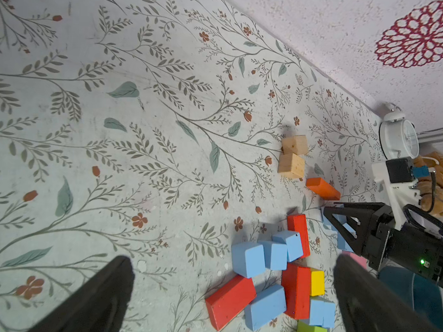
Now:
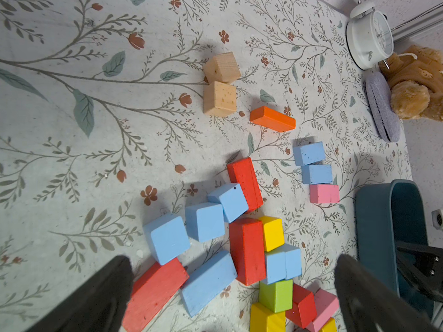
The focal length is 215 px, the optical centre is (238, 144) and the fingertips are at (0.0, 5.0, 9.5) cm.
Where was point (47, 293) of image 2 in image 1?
[174, 274]
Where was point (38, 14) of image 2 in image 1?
[204, 93]
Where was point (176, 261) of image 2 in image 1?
[251, 280]
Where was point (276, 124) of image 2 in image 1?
[325, 194]
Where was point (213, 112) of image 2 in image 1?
[285, 174]
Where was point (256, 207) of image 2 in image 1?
[304, 257]
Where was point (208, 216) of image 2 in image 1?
[276, 251]
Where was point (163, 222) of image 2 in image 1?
[249, 246]
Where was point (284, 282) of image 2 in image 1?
[321, 328]
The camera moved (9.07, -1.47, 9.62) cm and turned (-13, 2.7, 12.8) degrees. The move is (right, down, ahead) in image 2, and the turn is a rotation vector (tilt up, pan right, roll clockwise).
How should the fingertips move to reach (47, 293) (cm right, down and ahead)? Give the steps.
In image 1: (174, 274)
Lens distortion: small
Corrected for the turn = (174, 274) rotated by (13, -2.7, -12.8) degrees = (193, 226)
Shift in x = 193 − 47 = 146 px
Pixels from centre = 193 − 238 = -45 px
Depth = (focal length × move right − pixels from centre × move ahead) ÷ shift = (215 × 9.07 − (-45) × 9.62) ÷ 146 = (1950.05 − (-432.9)) ÷ 146 = 2382.95 ÷ 146 = 16.3 cm
Right of the camera ≈ -14.5 cm
Down from the camera ≈ 10.7 cm
From the fingertips = (right, down, depth) − fingertips = (-14.5, 10.7, 16.3) − (0.0, 5.0, 9.5) = (-14.5, 5.7, 6.8) cm
Would the fingertips close on that exact spot? no
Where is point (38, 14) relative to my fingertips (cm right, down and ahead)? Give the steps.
In image 1: (204, 93)
Lens distortion: small
Corrected for the turn = (204, 93) rotated by (13, -2.7, -12.8) degrees = (173, 48)
Shift in x = 173 − 38 = 135 px
Pixels from centre = 173 − 238 = -65 px
Depth = (focal length × move right − pixels from centre × move ahead) ÷ shift = (215 × 9.07 − (-65) × 9.62) ÷ 135 = (1950.05 − (-625.3)) ÷ 135 = 2575.35 ÷ 135 = 19.1 cm
Right of the camera ≈ -17.8 cm
Down from the camera ≈ -10.9 cm
From the fingertips = (right, down, depth) − fingertips = (-17.8, -10.9, 19.1) − (0.0, 5.0, 9.5) = (-17.8, -15.9, 9.6) cm
Would the fingertips close on that exact spot? no
